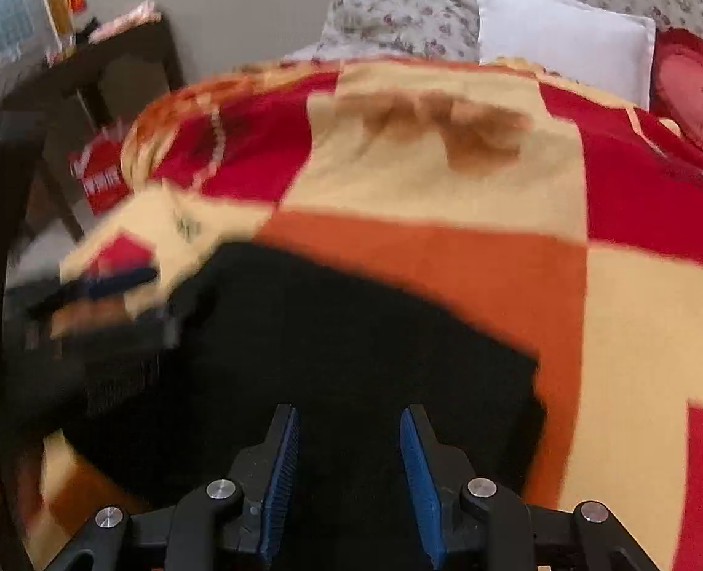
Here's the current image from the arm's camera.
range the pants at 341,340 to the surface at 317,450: 49 millimeters.
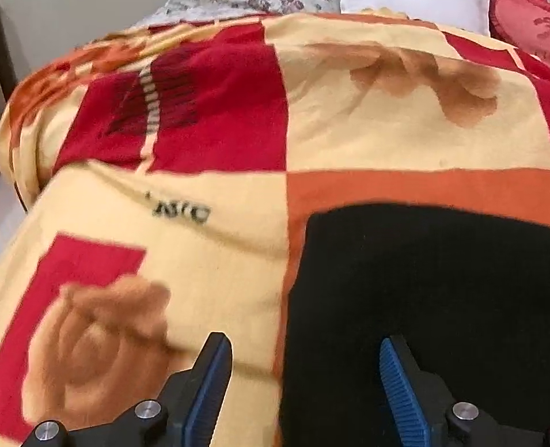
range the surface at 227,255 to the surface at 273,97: 166 millimeters.
